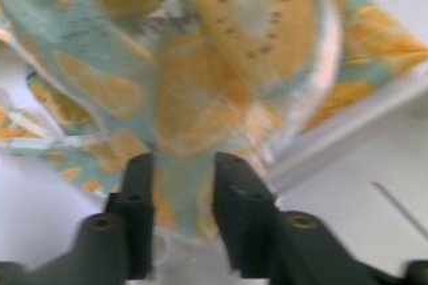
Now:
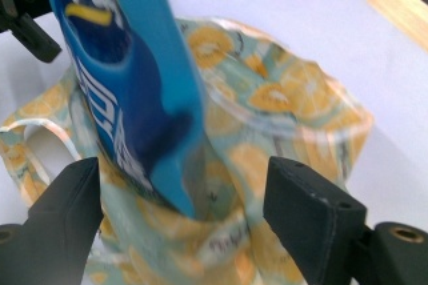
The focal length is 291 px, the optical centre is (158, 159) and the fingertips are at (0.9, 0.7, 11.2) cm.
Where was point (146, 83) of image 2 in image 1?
out of view
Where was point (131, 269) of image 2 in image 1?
[109, 156]
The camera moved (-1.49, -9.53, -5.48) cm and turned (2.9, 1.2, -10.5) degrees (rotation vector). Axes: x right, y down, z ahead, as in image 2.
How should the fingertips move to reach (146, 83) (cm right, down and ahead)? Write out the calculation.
Same point in image 1: out of view, so can't triangulate
Depth by eye ≈ 12.3 cm
Right of the camera = (x − centre x) × depth / focal length = (146 − 158) × 12.3 / 291 = -0.5 cm
Down from the camera = (y − centre y) × depth / focal length = (83 − 159) × 12.3 / 291 = -3.2 cm
Offset = (right, down, depth) − fingertips = (-0.5, -3.2, 12.3) − (0.9, 0.7, 11.2) = (-1.4, -3.9, 1.1) cm
Between the fingers? no
